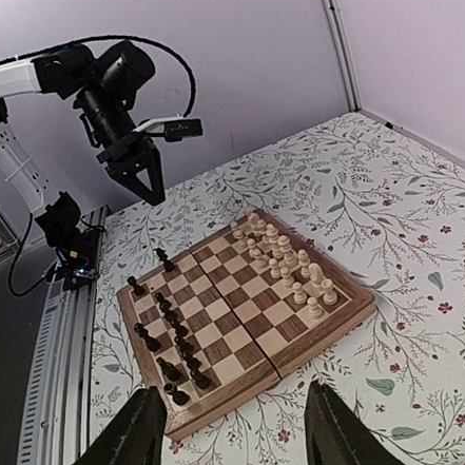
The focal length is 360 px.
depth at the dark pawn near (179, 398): 0.36 m.
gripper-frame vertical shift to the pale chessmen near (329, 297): Down by 0.17 m.
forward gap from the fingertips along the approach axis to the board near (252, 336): 0.25 m.
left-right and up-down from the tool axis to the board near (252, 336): Right by 0.03 m and down by 0.21 m.
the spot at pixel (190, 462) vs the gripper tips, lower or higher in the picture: Lower.
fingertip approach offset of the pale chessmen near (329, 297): 0.27 m.
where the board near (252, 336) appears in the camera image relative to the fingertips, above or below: Above.
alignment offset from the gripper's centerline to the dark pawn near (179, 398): Left by 0.05 m and down by 0.25 m.
